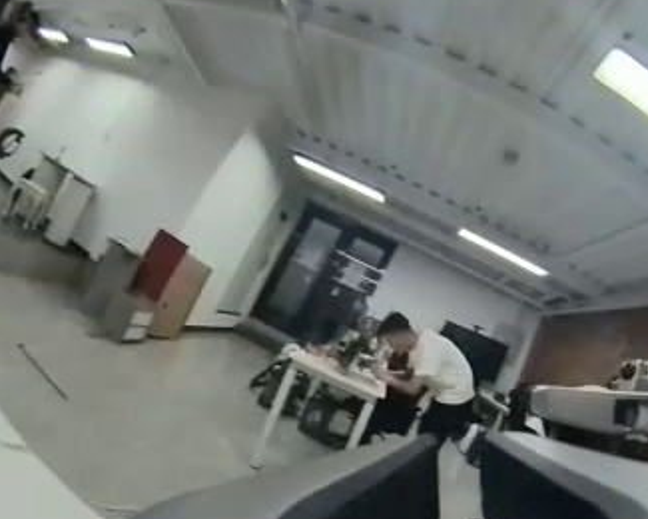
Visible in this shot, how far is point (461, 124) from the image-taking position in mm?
2259

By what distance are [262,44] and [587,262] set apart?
4.321 metres

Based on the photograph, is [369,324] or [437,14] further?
[369,324]

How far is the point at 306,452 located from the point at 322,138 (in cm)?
344.3

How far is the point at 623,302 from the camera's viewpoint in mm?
2385

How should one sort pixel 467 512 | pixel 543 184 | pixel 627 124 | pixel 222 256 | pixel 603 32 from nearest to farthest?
pixel 603 32 → pixel 627 124 → pixel 467 512 → pixel 543 184 → pixel 222 256

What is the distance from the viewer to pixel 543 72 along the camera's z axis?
4.479ft

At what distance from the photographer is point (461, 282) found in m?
4.577

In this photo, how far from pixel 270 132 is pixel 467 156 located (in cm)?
232.6

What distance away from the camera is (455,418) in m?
1.772

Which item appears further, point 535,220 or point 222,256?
point 222,256

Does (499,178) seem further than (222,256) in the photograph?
No

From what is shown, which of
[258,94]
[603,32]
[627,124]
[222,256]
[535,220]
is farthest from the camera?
[222,256]

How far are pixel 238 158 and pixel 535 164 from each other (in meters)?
3.005

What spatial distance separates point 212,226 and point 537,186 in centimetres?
342.5

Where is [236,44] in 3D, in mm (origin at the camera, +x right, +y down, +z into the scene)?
(-1020, -2114, 2909)

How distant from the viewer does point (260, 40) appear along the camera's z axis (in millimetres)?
2688

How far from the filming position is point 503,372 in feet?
13.320

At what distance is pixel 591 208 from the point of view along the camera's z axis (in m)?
1.991

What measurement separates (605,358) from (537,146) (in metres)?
2.766

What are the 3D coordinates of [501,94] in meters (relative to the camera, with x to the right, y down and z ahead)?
(1.043, -1.117, 1.599)

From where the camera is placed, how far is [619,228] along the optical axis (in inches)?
75.13

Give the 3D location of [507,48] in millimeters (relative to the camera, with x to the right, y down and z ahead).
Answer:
(971, -1336, 1410)
